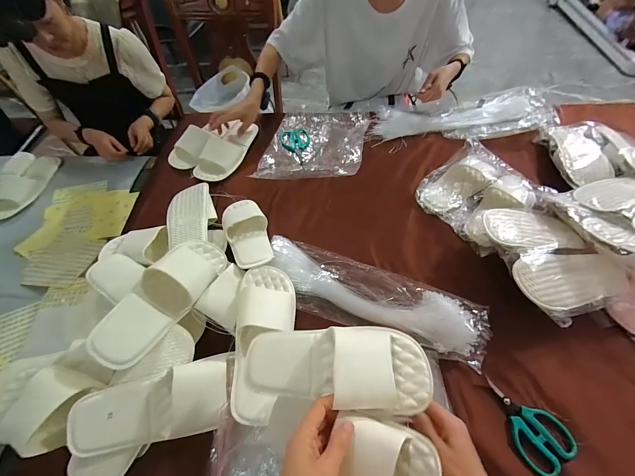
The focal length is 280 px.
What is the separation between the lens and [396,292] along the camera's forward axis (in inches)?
22.62

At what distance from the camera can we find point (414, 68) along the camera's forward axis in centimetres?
97.2

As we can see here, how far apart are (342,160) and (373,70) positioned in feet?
1.428

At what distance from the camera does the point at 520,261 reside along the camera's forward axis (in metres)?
0.524

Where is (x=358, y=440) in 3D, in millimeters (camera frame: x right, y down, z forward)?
(44, 220, 309)

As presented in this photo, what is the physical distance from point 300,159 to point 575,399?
0.768 metres

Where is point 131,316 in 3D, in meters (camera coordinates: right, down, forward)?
(-0.319, 0.135, 0.488)

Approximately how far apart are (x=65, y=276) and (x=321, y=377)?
0.852 m

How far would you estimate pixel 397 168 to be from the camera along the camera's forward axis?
778 millimetres

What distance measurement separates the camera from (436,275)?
623 millimetres

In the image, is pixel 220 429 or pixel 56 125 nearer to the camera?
pixel 220 429

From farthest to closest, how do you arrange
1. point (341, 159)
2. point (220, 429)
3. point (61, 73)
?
point (61, 73) > point (341, 159) > point (220, 429)

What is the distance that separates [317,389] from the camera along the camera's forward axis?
1.207ft

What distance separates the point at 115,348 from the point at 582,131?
1186 millimetres

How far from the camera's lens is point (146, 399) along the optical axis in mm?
457

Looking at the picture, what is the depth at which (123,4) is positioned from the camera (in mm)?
1107

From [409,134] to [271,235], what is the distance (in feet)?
1.669

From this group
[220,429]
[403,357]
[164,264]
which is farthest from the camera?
[164,264]

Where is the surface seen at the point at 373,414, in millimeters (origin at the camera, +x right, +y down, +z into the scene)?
(68, 215, 346)

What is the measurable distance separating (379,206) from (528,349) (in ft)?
1.367

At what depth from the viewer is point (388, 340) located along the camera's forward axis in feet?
1.211

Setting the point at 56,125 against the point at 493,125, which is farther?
the point at 56,125

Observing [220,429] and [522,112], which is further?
[522,112]
